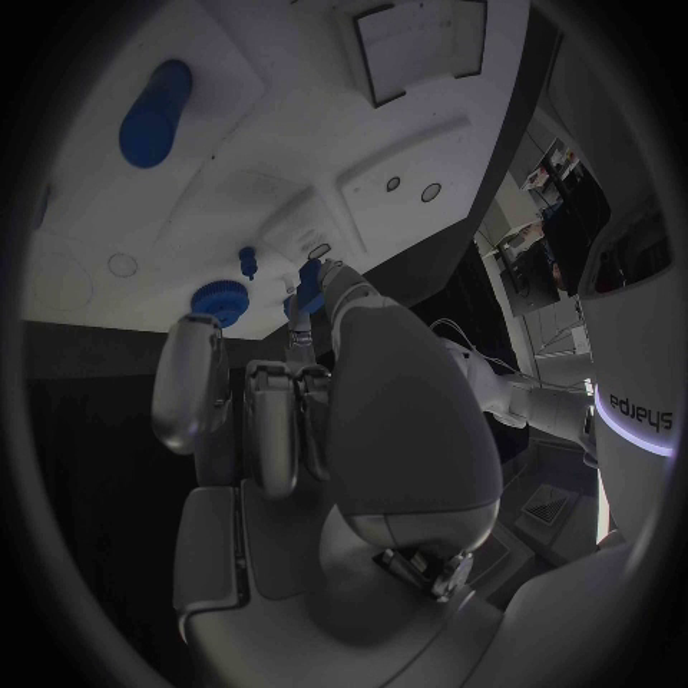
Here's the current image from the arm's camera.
Q: Estimate, in the real 3D scene, the distance from the round blue disc near [218, 300] to the spot at [324, 227]. Measure in cm. Reply in plain English.
A: Roughly 11.3cm.
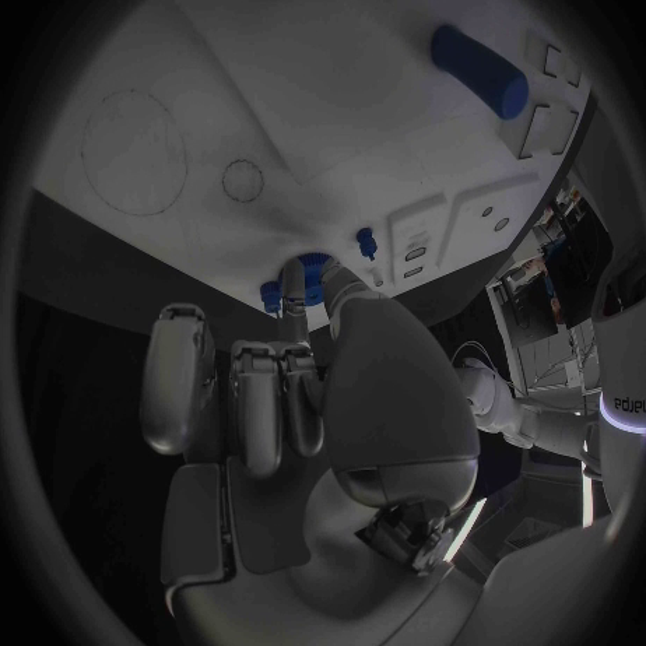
Q: Estimate, in the real 3D scene, the distance from the spot at [171, 189] to the gear near [315, 288]. Measure in cm. Reply in plain English.
A: Roughly 12.8cm.
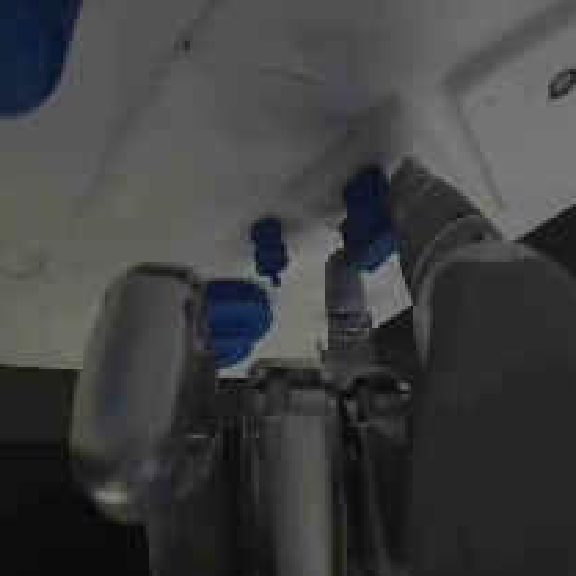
Q: Estimate, in the real 3D scene, the distance from the spot at [271, 194] to the spot at [310, 169]. Measure in cm. Reply in plain English.
A: Roughly 1.8cm.
